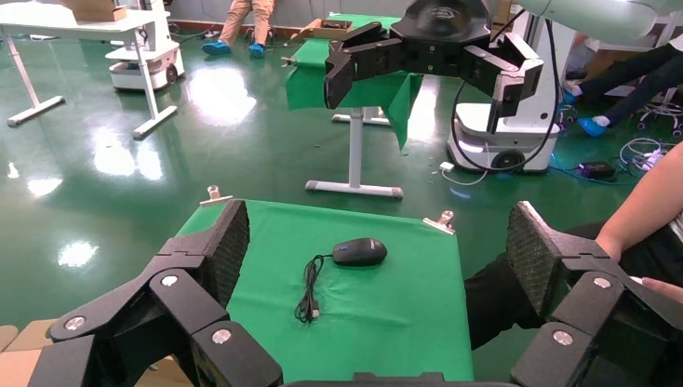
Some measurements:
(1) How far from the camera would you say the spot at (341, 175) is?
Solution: 8.6 feet from the camera.
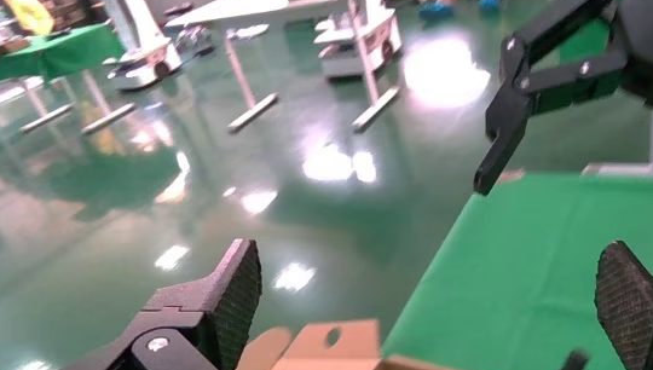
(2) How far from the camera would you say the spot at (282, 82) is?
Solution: 14.2 feet from the camera.
